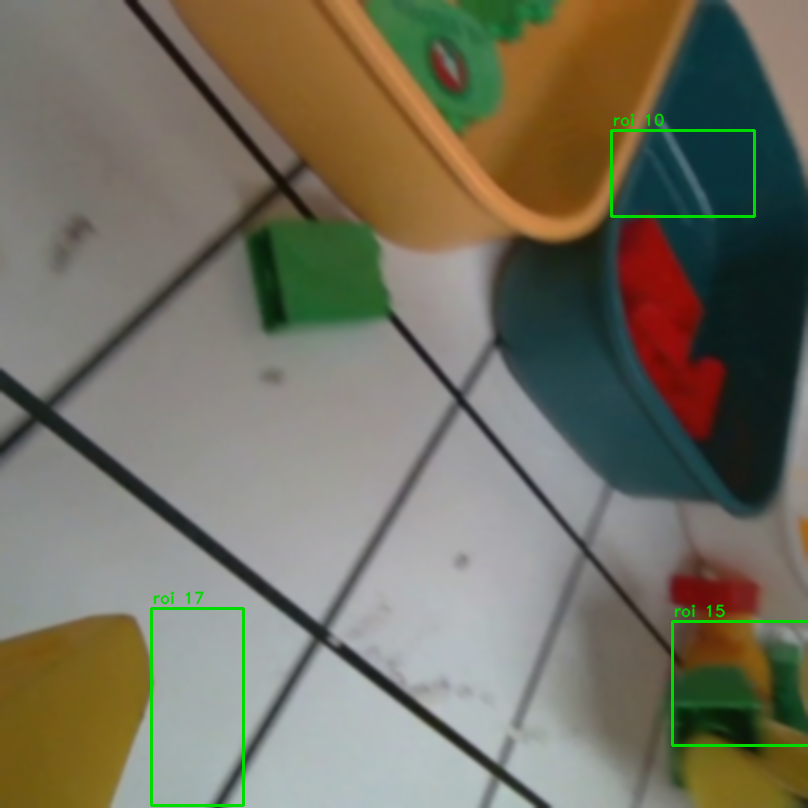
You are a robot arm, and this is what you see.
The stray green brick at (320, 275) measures 40 millimetres across.
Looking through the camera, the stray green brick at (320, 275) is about 200 millimetres away.
